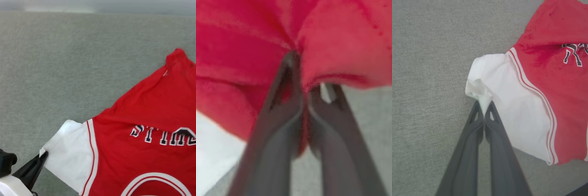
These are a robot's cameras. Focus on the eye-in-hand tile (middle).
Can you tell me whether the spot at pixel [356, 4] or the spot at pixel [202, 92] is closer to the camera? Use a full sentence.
Of the spot at pixel [356, 4] and the spot at pixel [202, 92], nearest the camera position is the spot at pixel [356, 4].
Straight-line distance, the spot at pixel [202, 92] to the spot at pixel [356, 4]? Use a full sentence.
A string stretched from the spot at pixel [202, 92] to the spot at pixel [356, 4] would measure 0.069 metres.
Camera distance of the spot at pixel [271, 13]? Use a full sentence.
Relative to the camera, the spot at pixel [271, 13] sits at a depth of 0.120 metres.
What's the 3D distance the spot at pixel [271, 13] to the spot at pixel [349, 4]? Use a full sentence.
The actual distance between the spot at pixel [271, 13] and the spot at pixel [349, 4] is close to 0.030 metres.
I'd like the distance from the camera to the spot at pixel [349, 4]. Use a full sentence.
Seen from the camera, the spot at pixel [349, 4] lies at a depth of 0.108 metres.
